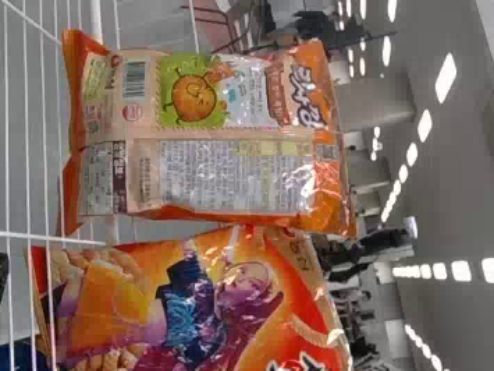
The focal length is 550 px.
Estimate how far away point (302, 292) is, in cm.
41.2
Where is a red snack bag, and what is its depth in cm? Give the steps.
Position in the image: (203, 345)
Endpoints: (56, 361), (341, 328)
Apparent span = sqrt((341 - 56)**2 + (361 - 328)**2) = 287 px
Actual span ~ 20.5 cm
Distance from the camera = focal length * actual span / apparent span = 550 * 20.5 / 287 = 39.3 cm
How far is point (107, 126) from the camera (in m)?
0.40
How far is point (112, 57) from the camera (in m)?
0.42
